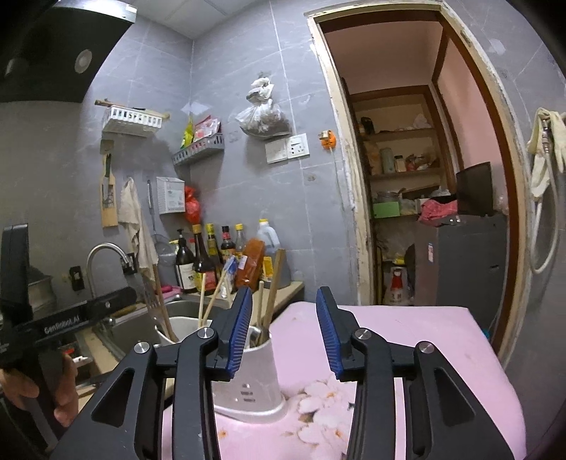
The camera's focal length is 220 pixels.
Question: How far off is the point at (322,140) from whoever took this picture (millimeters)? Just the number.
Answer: 696

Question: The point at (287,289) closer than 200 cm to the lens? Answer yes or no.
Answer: yes

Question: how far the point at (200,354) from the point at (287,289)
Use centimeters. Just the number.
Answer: 69.4

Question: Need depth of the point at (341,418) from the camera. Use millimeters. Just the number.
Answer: 193

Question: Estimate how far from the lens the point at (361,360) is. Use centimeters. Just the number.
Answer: 6.8

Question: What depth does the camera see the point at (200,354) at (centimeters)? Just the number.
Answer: 6.8

